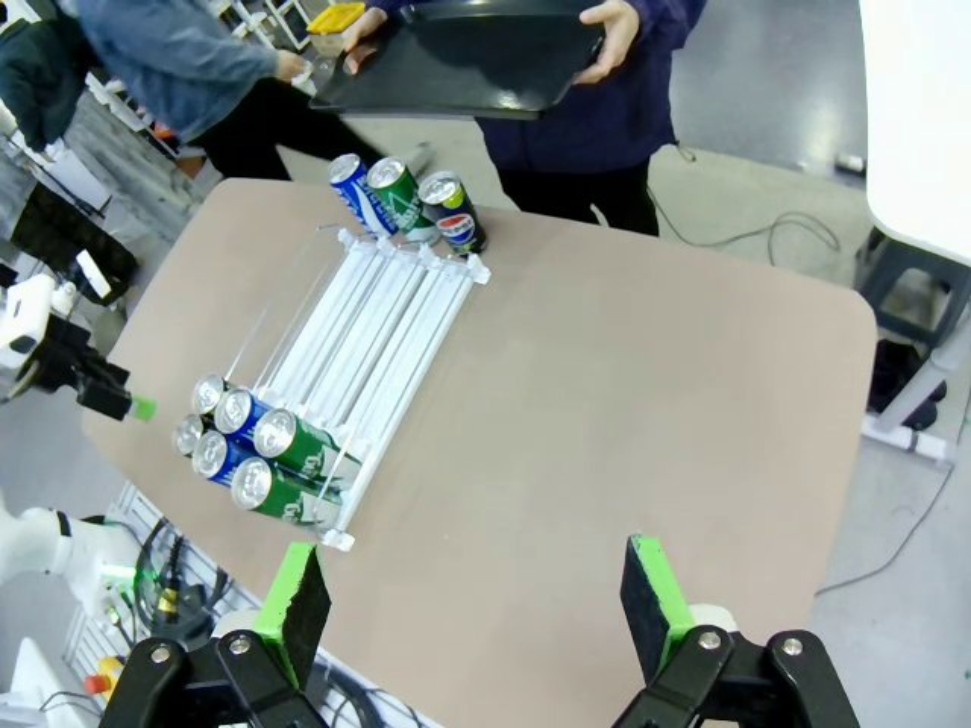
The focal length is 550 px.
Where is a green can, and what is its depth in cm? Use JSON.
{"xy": [284, 439], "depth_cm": 50.7}
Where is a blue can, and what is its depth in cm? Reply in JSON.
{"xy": [349, 173], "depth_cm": 66.2}
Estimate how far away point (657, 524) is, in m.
0.504
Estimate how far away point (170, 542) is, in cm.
86.2
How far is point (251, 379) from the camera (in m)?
0.751
